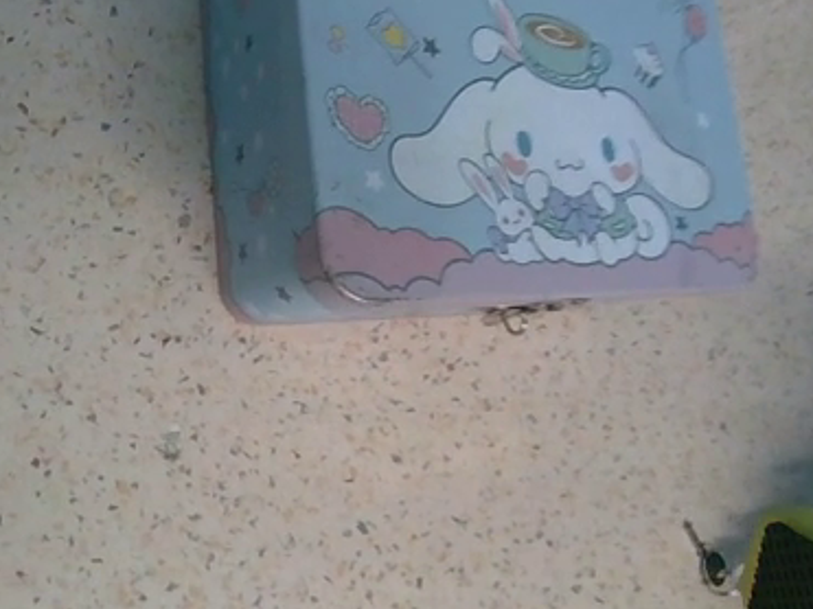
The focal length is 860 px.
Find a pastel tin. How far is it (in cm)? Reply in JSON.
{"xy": [474, 110], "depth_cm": 24.6}
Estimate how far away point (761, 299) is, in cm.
40.7
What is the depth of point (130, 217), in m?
0.27
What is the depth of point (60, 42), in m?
0.27
